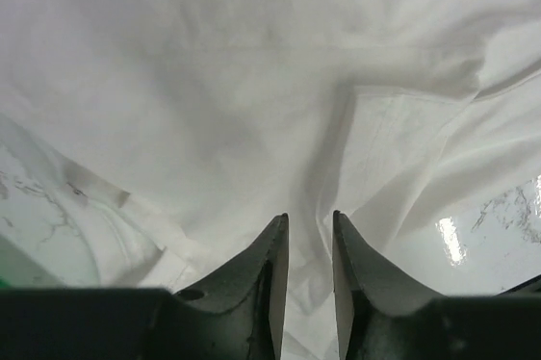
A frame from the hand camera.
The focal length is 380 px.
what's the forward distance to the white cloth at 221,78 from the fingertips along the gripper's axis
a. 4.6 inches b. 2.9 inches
b
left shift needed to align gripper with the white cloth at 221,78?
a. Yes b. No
a
